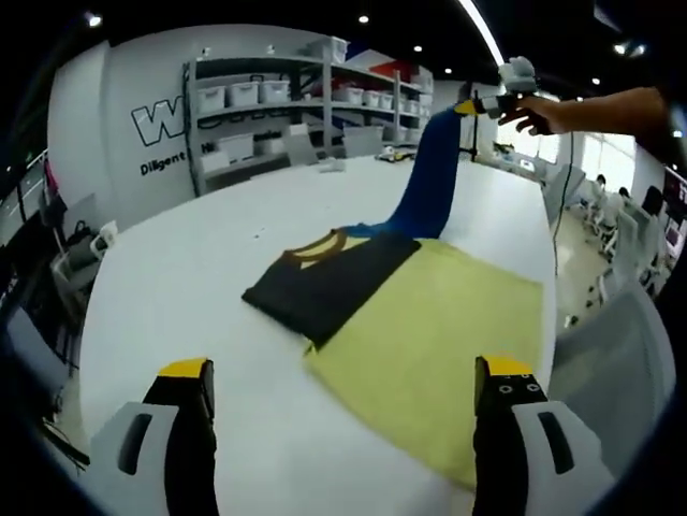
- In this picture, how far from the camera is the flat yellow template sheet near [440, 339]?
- 25.1 cm.
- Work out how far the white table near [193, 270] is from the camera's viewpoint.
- 37.4 cm.
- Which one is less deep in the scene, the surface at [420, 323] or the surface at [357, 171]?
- The surface at [420, 323].
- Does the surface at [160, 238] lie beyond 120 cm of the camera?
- No.
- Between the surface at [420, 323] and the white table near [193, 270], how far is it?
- 41.2 cm.
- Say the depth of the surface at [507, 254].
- 41.0 cm.
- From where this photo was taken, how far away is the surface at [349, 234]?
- 47.0 cm.
